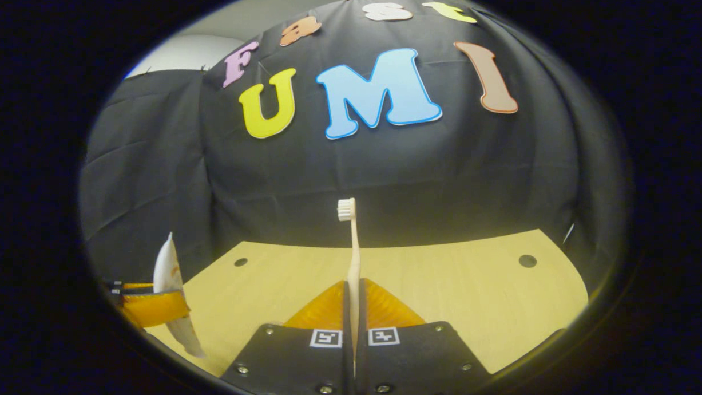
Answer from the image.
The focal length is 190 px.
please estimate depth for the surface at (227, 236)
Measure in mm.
Somewhere near 899 mm.
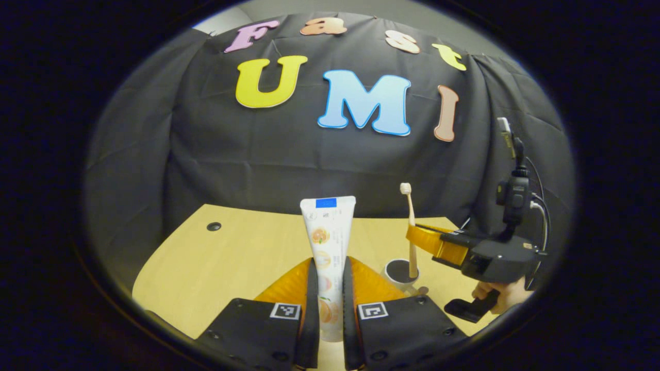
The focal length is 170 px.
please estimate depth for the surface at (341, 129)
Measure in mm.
Somewhere near 673 mm.
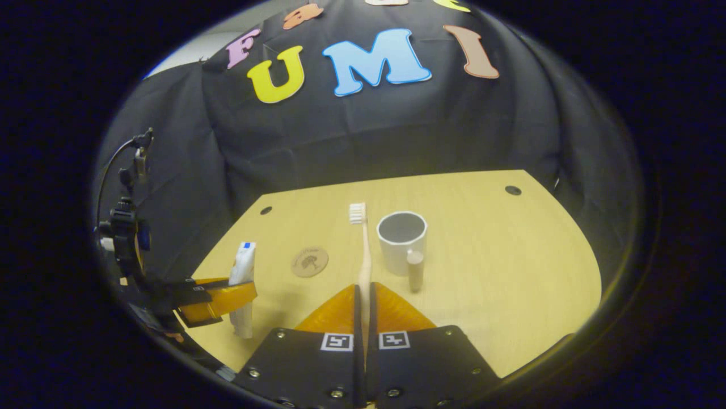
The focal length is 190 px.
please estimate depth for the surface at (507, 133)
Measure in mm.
Somewhere near 427 mm.
